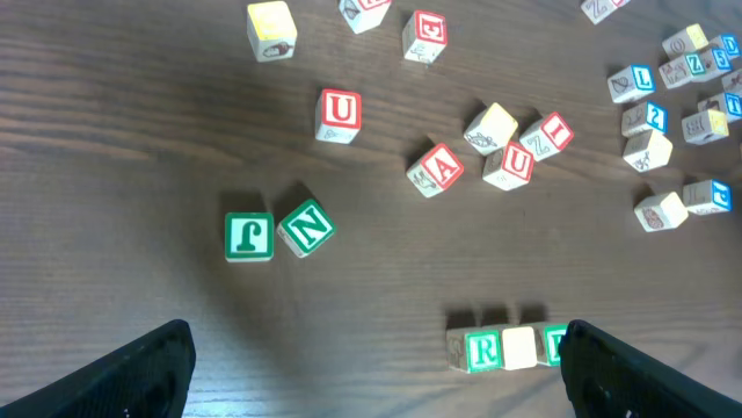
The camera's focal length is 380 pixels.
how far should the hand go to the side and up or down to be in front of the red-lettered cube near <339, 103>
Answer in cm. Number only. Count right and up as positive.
(-2.6, 1.8)
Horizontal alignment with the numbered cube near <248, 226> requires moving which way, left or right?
left
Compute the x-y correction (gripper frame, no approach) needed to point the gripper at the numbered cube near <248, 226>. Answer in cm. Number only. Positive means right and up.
(-8.2, -4.7)
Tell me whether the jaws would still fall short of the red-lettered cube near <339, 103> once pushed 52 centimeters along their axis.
No.
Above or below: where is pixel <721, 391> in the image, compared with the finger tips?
Below.
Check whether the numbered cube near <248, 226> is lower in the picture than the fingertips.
No.
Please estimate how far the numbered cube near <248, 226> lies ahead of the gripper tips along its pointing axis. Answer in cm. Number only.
14.6
